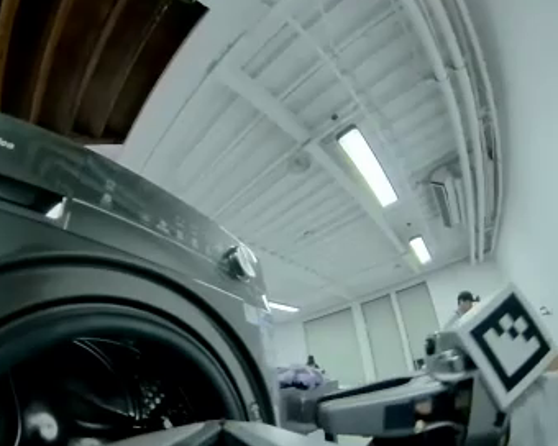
depth of the spot at pixel column 186, row 248:
32 cm
depth of the spot at pixel column 320, row 102:
220 cm
depth of the spot at pixel column 38, row 422:
26 cm
depth of the spot at pixel column 443, row 302:
471 cm
